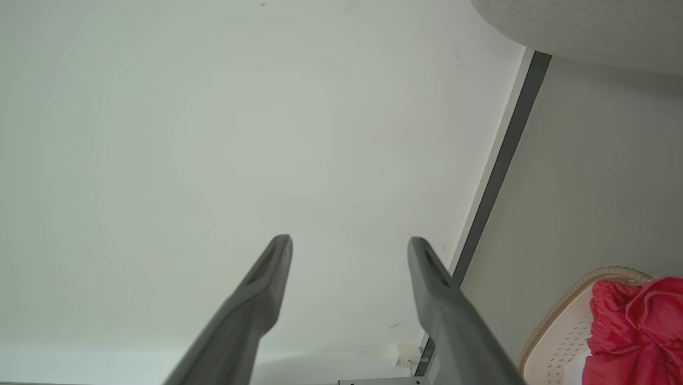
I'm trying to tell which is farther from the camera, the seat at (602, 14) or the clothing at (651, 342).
The clothing.

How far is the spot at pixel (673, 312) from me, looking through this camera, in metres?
Approximately 0.233 m.

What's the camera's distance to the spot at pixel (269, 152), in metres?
Approximately 0.688 m.

